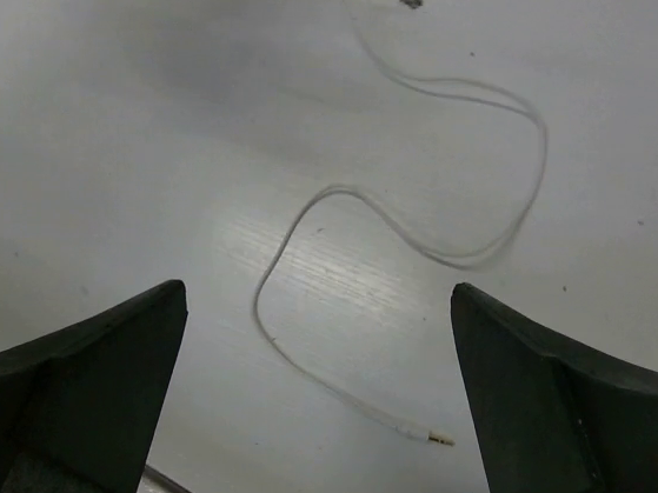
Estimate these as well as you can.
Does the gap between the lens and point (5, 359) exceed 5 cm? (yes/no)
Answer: Yes.
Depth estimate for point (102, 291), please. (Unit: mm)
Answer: Approx. 353 mm.
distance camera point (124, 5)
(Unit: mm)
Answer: Approx. 428 mm.
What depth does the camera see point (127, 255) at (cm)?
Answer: Approx. 35.5 cm.
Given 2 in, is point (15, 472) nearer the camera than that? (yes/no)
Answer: No.
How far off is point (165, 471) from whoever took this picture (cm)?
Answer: Approx. 30.5 cm.
